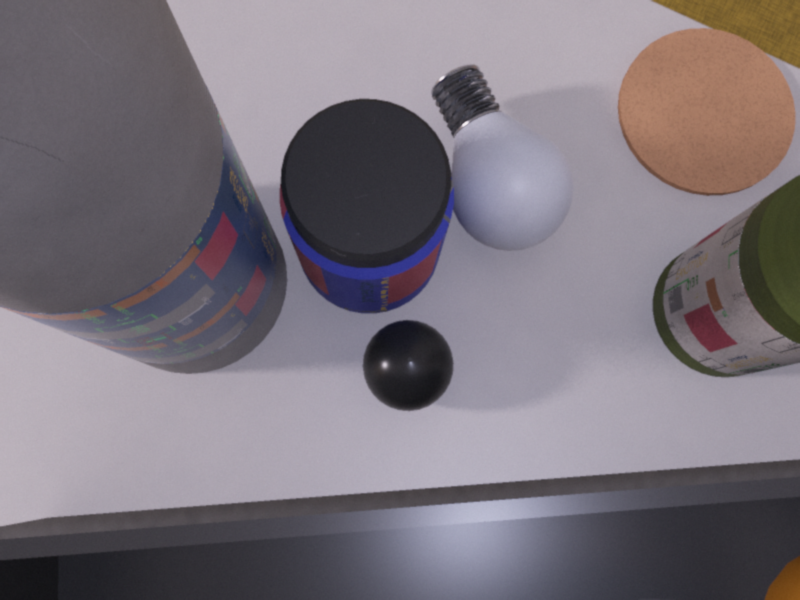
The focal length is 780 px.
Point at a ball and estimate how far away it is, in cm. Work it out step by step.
Position in the image: (408, 365)
Endpoints: (363, 365), (453, 365)
Size in the image = 453 − 363 = 90 px
Real size ≈ 3.8 cm
Depth = focal length × real size / size in the image = 780 × 3.8 / 90 = 32.9 cm
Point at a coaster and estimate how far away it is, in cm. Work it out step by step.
Position in the image: (706, 111)
Endpoints: (626, 72), (786, 152)
Size in the image = √((786 − 626)² + (152 − 72)²) = 179 px
Real size ≈ 8.7 cm
Depth = focal length × real size / size in the image = 780 × 8.7 / 179 = 37.9 cm
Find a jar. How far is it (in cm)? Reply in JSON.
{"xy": [367, 203], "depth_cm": 27.7}
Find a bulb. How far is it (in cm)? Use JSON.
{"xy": [500, 167], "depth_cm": 32.7}
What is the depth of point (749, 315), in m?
0.28
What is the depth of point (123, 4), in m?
0.14
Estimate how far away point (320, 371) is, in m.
0.36
